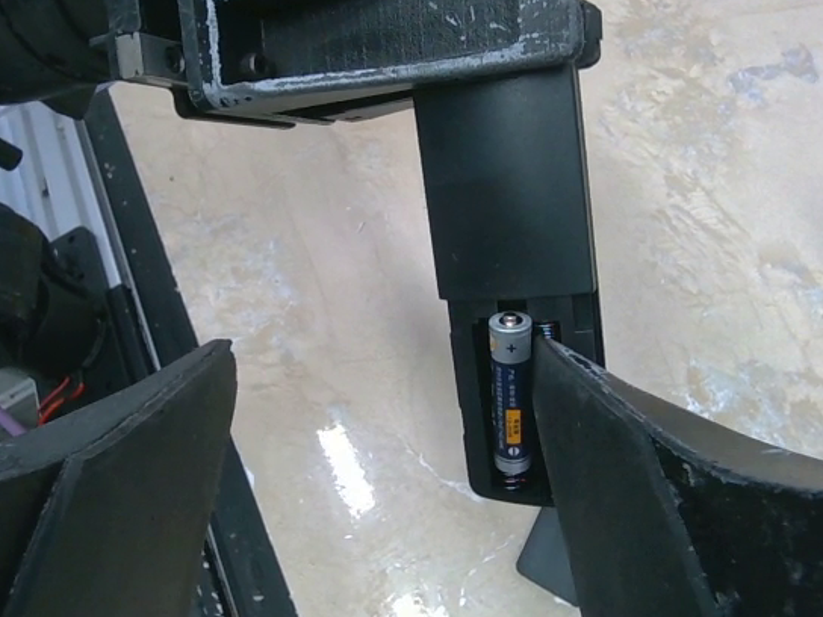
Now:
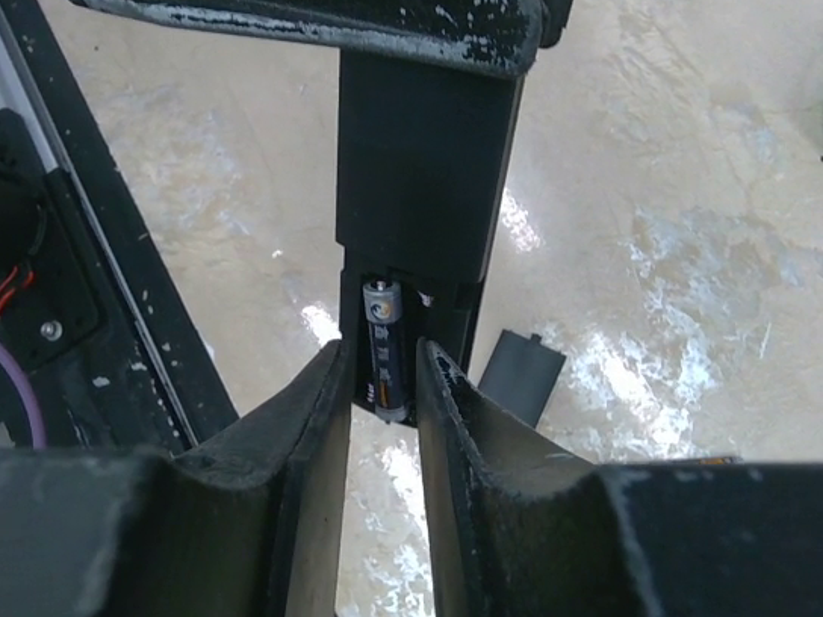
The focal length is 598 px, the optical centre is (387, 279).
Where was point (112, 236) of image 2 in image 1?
[164, 353]
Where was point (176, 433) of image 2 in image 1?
[206, 565]
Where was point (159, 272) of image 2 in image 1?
hidden
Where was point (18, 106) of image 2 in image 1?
[93, 225]
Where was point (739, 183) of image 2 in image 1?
[793, 339]
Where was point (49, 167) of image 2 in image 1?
[113, 282]
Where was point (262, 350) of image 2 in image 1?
[304, 480]
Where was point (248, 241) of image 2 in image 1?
[299, 367]
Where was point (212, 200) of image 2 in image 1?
[266, 325]
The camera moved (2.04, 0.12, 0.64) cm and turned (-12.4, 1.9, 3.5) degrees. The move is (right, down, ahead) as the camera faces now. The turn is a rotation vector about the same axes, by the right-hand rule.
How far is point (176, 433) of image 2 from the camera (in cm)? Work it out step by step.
In image 1: (206, 565)
Lens distortion: small
Corrected for the turn = (206, 565) rotated by (12.4, -1.9, -3.5) degrees = (212, 431)
Parallax in x = 212 - 176 = 36 px
Pixels from centre = 212 - 387 = -175 px
Depth = (focal length · move right - pixels from centre · move ahead) / parallax = (598 · 2.04 - (-175) · 0.64) / 36 = (1219.92 - (-112)) / 36 = 1331.92 / 36 = 37.0 cm
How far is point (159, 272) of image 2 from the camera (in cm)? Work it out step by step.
In image 1: hidden, so can't triangulate
Depth ≈ 40.4 cm
